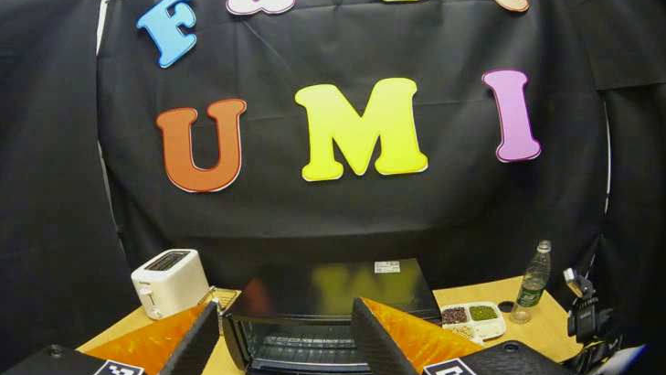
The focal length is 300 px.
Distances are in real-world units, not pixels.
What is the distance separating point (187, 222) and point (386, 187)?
1.905ft

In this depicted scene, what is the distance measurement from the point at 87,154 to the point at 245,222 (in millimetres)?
616

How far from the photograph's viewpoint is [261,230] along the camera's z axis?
0.758 metres

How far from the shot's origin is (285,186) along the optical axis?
29.81 inches

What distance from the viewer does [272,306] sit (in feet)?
1.328

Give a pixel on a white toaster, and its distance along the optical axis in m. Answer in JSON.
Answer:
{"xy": [171, 281], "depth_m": 0.554}

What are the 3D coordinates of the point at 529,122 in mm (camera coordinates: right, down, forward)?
(573, -201, 677)

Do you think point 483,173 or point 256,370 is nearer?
point 256,370

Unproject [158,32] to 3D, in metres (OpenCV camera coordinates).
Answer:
(-0.569, -0.605, 0.724)

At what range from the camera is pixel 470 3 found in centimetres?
64.6

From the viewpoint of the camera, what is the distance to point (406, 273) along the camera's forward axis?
18.99 inches

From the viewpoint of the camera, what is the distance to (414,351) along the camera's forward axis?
0.308ft

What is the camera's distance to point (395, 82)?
0.722 metres

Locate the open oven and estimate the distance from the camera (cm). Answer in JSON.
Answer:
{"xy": [328, 319], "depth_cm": 36.5}

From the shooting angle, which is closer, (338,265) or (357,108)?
(338,265)

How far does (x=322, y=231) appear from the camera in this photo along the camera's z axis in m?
0.745

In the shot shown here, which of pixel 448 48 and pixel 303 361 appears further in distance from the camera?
pixel 448 48

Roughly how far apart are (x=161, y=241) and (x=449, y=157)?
914 mm

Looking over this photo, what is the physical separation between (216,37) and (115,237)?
32.99 inches
